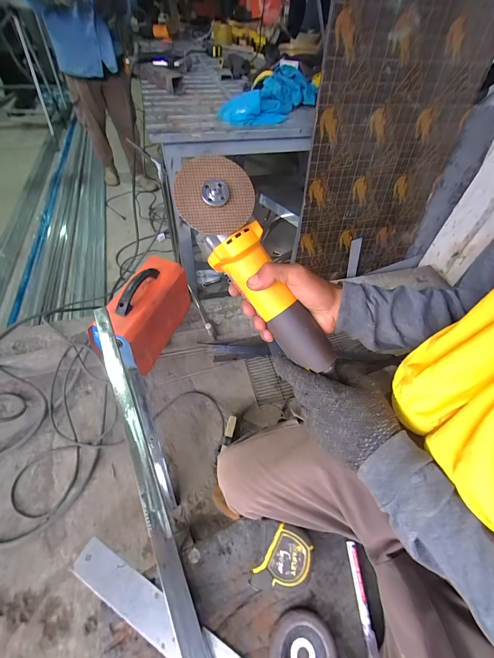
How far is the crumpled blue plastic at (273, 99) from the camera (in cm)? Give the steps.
Edge pixels: (223, 122), (300, 69)
Real size ≈ 31.6 cm
Apparent size = √((300 - 223)² + (122 - 69)²) = 93 px
Focal length ≈ 280 px
Distance from the camera = focal length × real size / apparent size = 280 × 31.6 / 93 = 95.1 cm
